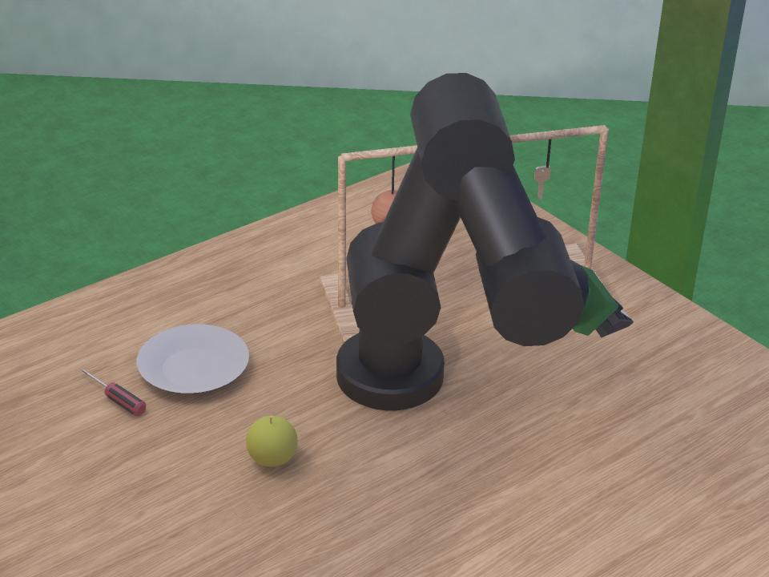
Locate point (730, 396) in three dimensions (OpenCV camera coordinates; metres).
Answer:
(0.456, 0.142, 1.823)

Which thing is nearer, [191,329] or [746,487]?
[746,487]

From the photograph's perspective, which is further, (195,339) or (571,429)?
(195,339)

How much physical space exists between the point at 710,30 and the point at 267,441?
1.521 metres

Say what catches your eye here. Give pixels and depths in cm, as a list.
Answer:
- screwdriver (122, 397): 176.7 cm

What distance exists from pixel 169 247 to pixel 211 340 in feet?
5.959

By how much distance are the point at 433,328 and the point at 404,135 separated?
2305 mm

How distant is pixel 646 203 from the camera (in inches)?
121.16

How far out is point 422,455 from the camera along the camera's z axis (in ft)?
5.635

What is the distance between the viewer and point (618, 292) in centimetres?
201.2

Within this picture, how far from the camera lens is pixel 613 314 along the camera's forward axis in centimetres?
172.7

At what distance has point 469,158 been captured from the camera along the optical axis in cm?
158.9

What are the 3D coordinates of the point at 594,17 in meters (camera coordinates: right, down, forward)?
(0.645, -0.832, 4.238)

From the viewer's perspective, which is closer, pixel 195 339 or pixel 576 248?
pixel 195 339

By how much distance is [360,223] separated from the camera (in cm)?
215.3

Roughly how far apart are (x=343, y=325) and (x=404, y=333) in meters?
0.205

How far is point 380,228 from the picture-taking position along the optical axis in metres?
1.714

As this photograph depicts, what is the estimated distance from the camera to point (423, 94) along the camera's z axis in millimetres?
1650
